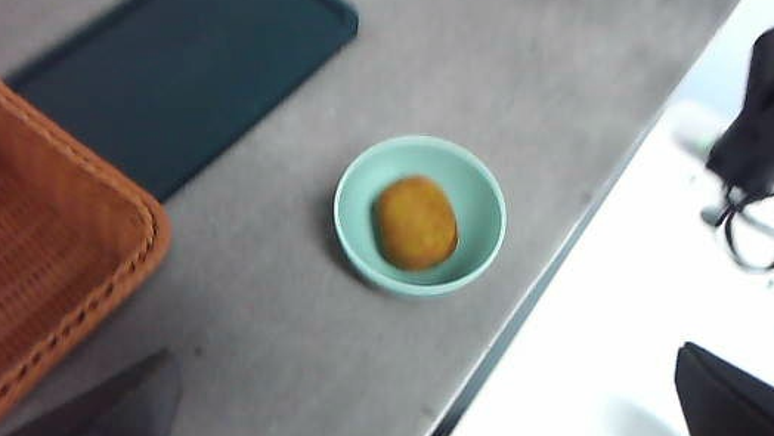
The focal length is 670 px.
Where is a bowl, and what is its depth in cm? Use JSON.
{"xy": [405, 157], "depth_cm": 49.6}
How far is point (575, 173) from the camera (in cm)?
56.5
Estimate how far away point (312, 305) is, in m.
0.47
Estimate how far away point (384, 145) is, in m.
0.48
